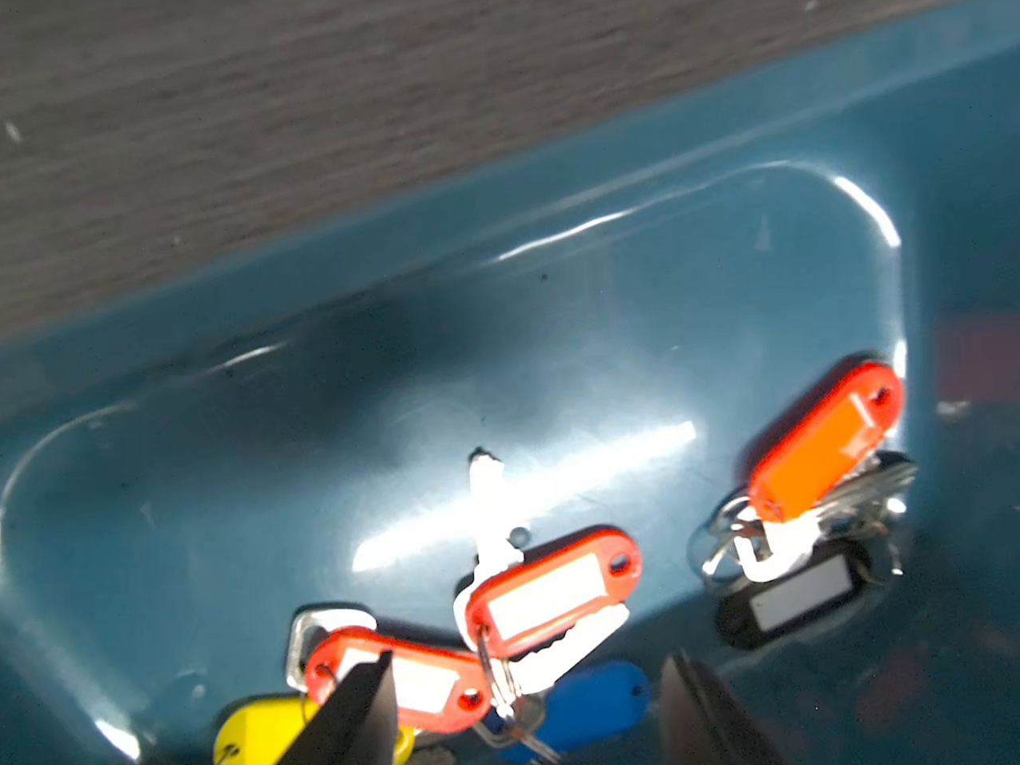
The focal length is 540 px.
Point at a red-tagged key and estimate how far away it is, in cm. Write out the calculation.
Position in the image: (540, 597)
Endpoints: (471, 631), (639, 551)
Apparent size = √((639 - 471)² + (631 - 551)²) = 186 px
True size ≈ 4.6 cm
Depth = focal length · true size / apparent size = 540 · 4.6 / 186 = 13.4 cm
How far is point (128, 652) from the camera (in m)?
0.12
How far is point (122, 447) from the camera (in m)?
0.11
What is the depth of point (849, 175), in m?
0.12
